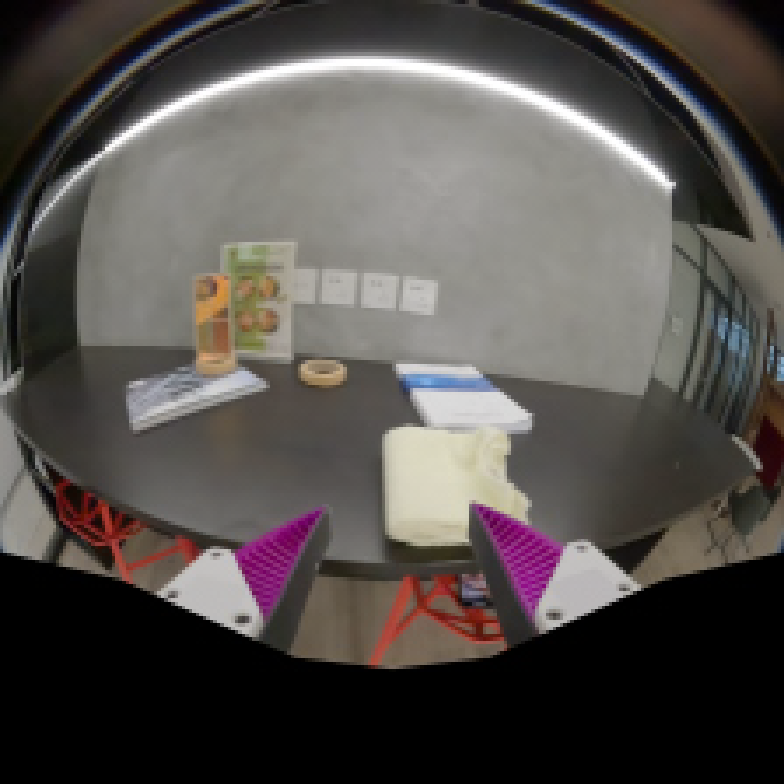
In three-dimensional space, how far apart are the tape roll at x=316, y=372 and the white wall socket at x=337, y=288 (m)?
Around 0.225 m, point to point.

